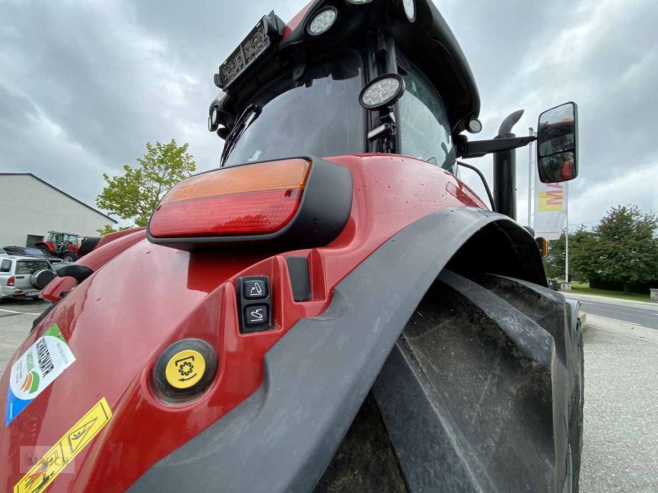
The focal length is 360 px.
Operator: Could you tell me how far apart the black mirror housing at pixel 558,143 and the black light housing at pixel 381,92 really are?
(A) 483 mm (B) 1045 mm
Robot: B
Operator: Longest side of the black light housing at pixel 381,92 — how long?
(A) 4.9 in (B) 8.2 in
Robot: A
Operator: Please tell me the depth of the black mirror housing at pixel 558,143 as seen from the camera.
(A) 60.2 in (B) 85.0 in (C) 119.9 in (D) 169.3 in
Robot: A
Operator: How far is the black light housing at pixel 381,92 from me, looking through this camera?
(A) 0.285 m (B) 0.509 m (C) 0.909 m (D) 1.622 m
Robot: C
